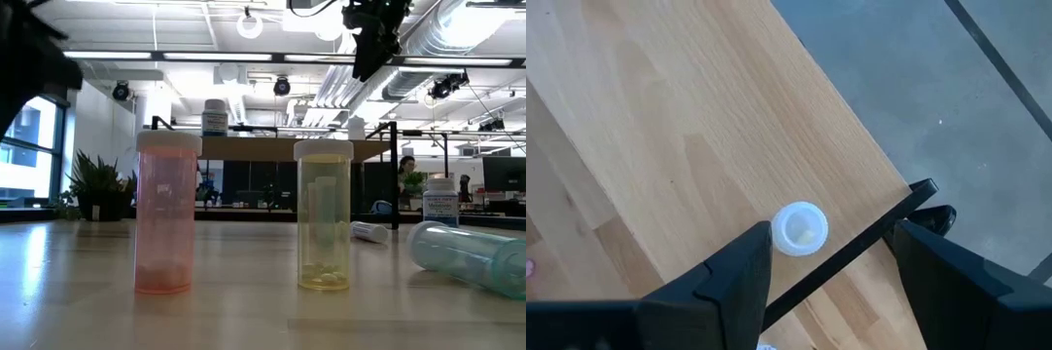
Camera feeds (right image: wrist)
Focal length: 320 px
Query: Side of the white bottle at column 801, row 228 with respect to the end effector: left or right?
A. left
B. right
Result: A.
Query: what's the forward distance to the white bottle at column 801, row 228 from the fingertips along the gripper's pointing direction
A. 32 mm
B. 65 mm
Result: B.
